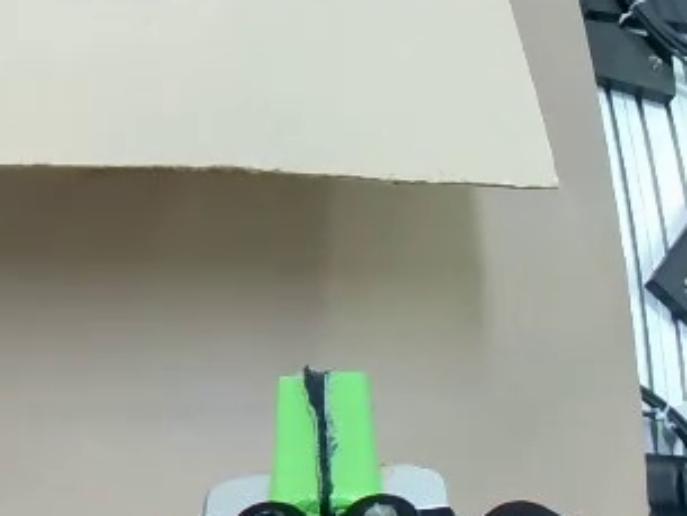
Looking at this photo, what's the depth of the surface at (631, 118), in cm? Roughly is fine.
Roughly 68 cm from the viewpoint.

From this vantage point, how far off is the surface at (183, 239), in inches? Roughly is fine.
Around 16 in.

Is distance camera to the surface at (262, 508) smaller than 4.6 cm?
no

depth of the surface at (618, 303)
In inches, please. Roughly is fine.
Close to 17 in.

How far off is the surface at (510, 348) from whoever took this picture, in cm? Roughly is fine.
It's about 43 cm away.

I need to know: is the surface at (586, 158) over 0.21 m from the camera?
yes

